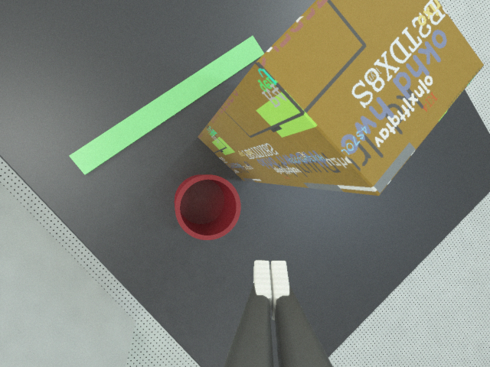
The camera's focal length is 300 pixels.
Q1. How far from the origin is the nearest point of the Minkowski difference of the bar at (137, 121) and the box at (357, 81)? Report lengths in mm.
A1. 20 millimetres

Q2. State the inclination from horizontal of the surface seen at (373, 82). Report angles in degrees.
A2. 0 degrees

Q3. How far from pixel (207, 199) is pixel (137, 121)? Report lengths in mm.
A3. 113 millimetres

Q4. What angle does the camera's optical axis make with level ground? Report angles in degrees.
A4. 76 degrees

